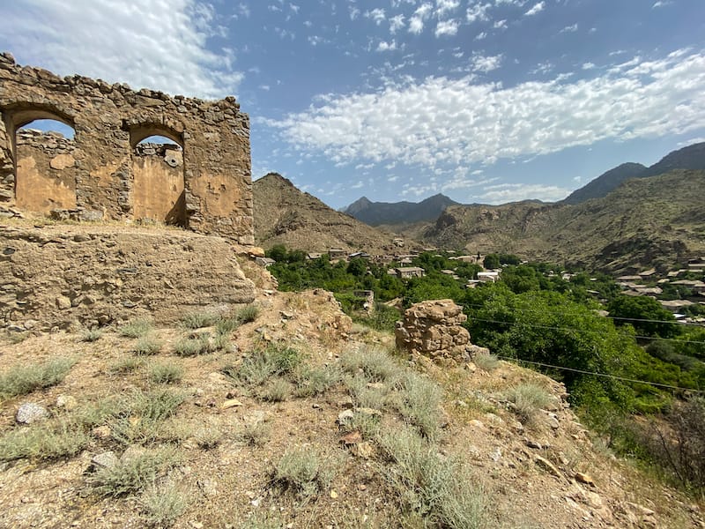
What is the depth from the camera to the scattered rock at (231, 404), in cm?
334.4
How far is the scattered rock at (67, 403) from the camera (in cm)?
303.1
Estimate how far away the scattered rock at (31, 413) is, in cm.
282.0
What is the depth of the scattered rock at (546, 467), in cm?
328.5
